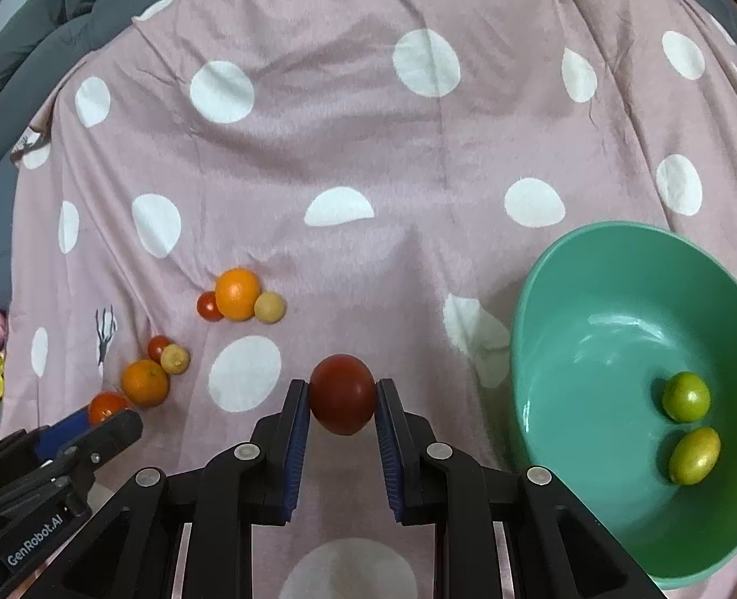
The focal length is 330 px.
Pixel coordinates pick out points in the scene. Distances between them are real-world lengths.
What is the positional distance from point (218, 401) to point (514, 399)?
0.704 ft

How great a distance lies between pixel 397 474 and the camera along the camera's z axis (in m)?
0.076

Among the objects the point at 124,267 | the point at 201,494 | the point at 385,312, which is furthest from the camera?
the point at 124,267

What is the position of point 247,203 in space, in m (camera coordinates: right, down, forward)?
(-0.122, -0.099, 0.314)

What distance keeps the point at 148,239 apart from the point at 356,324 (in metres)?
0.237

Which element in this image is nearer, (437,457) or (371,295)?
(437,457)

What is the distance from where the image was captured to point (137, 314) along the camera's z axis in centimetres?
27.0

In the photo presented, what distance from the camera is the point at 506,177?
12.48 inches

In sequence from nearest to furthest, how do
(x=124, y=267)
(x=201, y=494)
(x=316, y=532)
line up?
(x=201, y=494)
(x=316, y=532)
(x=124, y=267)

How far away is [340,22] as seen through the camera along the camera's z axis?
225 millimetres

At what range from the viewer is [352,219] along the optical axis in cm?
31.7

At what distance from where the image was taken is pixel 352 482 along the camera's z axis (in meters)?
0.170

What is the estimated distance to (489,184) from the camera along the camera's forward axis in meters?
0.319

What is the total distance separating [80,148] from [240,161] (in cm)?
22.0

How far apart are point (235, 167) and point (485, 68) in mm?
277

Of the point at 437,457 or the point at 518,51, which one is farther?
the point at 518,51

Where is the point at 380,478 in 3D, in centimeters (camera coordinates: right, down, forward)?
(0.8, 10.0, 16.7)

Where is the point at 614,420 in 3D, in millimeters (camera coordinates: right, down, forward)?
(157, 75, 159)

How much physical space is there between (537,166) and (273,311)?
0.309 meters

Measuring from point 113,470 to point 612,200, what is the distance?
0.543 metres

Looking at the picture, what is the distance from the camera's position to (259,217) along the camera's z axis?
311mm

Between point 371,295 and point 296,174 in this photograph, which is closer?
point 371,295

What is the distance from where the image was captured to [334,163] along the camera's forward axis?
1.018ft
